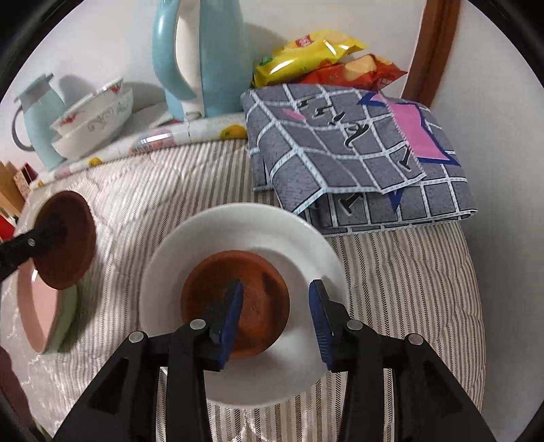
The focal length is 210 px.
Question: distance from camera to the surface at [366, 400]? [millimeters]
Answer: 41 mm

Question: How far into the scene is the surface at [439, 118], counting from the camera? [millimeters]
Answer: 299 mm

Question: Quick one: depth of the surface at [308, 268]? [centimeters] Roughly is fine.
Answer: 13 cm

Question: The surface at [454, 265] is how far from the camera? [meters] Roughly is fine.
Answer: 0.17 m

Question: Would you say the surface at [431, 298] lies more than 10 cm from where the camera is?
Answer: yes

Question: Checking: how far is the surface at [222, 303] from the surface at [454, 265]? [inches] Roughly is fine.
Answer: 10 in

